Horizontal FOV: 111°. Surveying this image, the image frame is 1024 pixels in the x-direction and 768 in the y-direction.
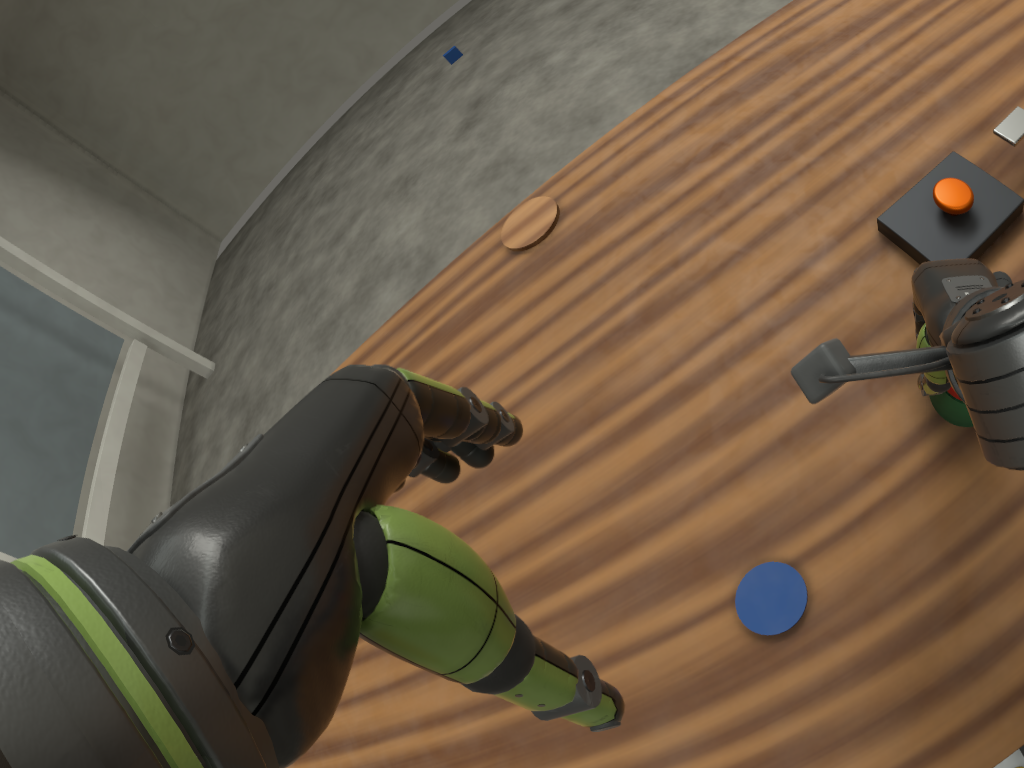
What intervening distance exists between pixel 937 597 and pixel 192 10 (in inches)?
279.27

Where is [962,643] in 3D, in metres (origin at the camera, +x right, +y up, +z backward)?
(0.332, -0.191, -0.255)

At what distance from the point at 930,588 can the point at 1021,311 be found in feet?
0.906

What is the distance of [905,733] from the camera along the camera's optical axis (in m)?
0.250

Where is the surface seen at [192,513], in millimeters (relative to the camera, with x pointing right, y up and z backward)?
(-52, -21, -74)

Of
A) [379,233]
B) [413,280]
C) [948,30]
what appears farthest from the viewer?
[379,233]

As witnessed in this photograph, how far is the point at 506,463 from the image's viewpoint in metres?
0.596

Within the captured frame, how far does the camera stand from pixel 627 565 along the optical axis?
0.457m

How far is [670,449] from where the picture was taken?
0.483 m

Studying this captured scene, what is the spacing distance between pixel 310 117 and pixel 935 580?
698.9 cm

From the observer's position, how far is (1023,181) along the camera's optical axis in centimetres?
33.3

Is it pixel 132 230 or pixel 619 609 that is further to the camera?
pixel 132 230

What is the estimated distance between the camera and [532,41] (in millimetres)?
3206

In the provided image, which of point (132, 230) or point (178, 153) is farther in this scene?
point (178, 153)

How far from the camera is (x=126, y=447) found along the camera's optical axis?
3463mm

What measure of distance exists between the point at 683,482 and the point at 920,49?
26.52 inches

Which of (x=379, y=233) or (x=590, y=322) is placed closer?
(x=590, y=322)

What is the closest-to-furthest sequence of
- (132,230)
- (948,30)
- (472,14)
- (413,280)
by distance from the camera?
1. (948,30)
2. (413,280)
3. (472,14)
4. (132,230)

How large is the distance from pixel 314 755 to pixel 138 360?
12.776 ft

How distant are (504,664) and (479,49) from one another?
4602 millimetres

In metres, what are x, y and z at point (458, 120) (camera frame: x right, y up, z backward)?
(-0.358, 1.761, -3.217)

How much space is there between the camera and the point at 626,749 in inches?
14.69

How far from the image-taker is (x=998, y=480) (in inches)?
11.19
